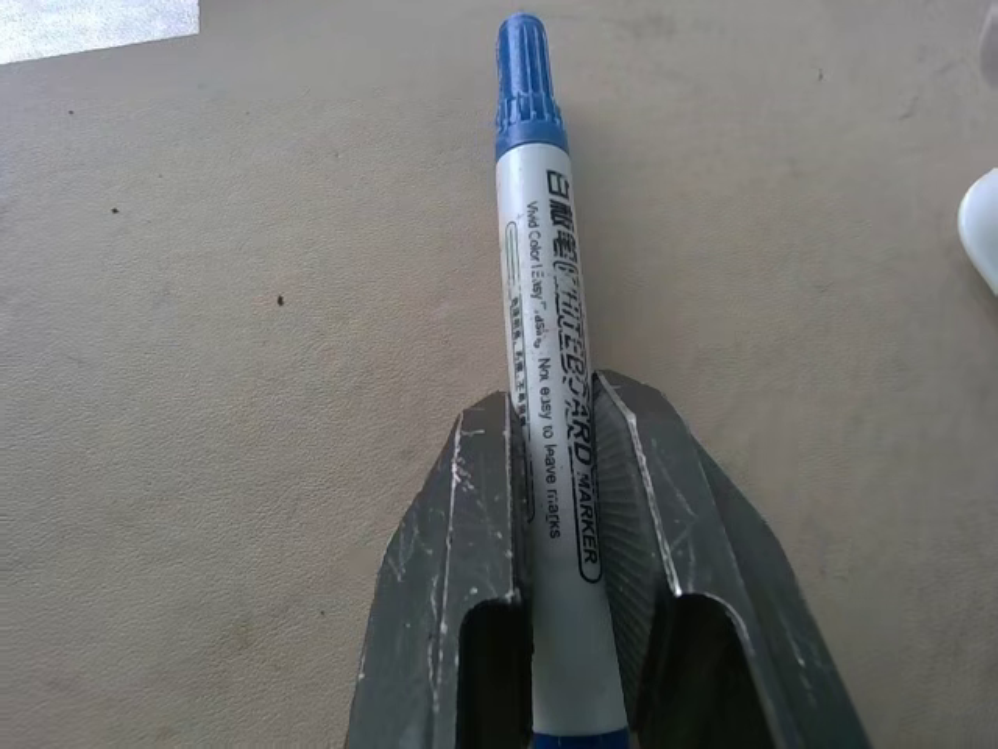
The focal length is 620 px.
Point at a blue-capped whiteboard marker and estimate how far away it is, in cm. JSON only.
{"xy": [541, 266], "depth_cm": 10.2}
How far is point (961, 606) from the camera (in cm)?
9.1
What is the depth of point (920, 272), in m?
0.120
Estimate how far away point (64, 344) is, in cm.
11.2
